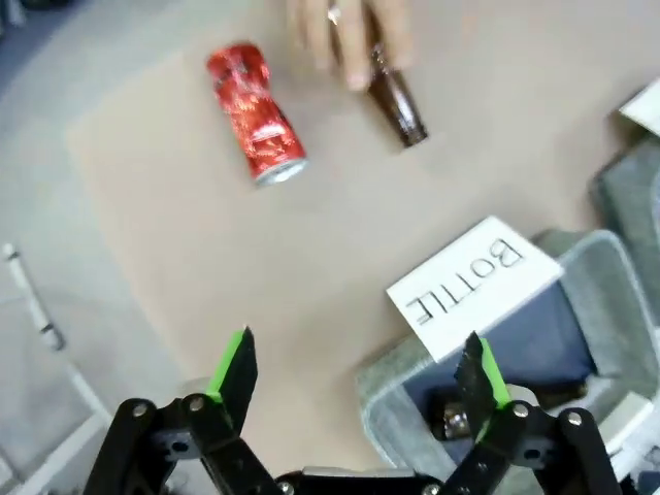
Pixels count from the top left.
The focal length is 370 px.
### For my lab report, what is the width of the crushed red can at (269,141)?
around 4.1 centimetres

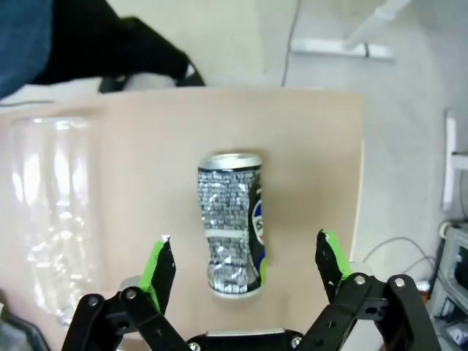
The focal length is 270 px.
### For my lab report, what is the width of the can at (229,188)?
around 4.8 centimetres

